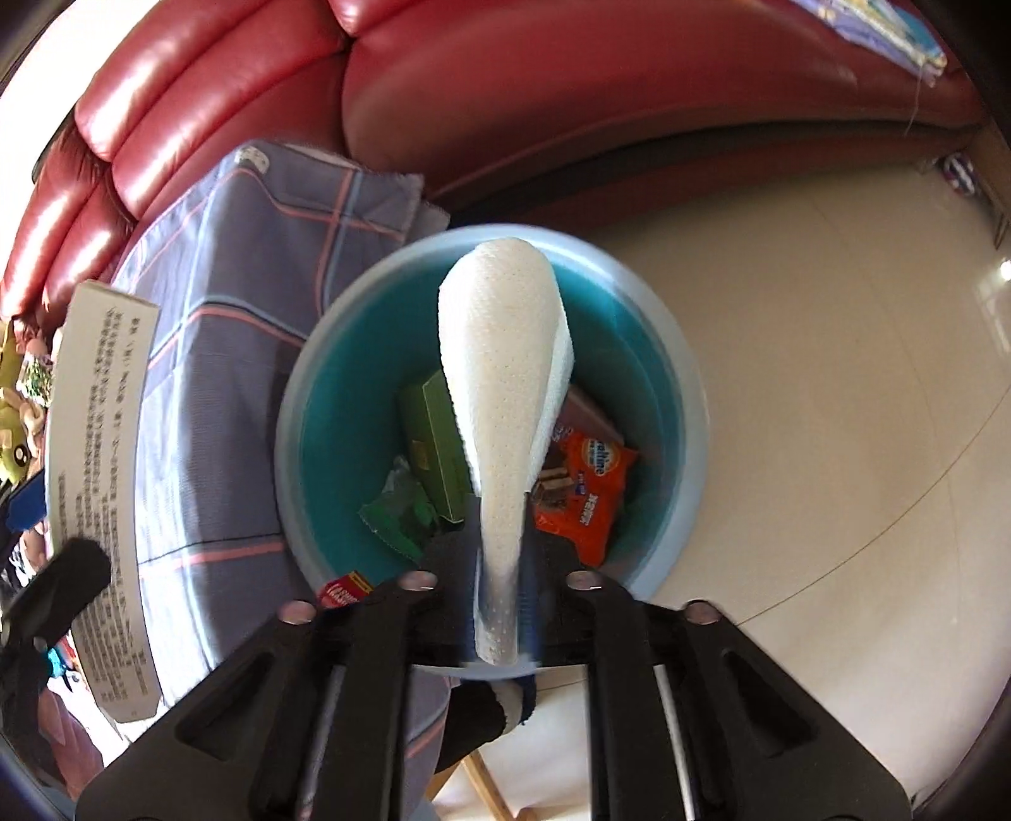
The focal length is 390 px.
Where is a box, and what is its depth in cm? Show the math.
Location: (436, 457)
Edge pixels: (418, 383), (453, 522)
Size in pixels = sqrt((453 - 418)^2 + (522 - 383)^2) = 143 px
Actual size: about 9.7 cm
Depth = focal length * actual size / size in pixels = 390 * 9.7 / 143 = 26.5 cm
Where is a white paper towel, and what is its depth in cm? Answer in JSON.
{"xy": [503, 329], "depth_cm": 11.8}
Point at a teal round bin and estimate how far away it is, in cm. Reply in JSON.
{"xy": [377, 337], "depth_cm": 24.6}
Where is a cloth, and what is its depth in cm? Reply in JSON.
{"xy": [247, 261], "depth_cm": 23.1}
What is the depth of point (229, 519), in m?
0.166
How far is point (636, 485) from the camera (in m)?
0.268
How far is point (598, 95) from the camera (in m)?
0.281
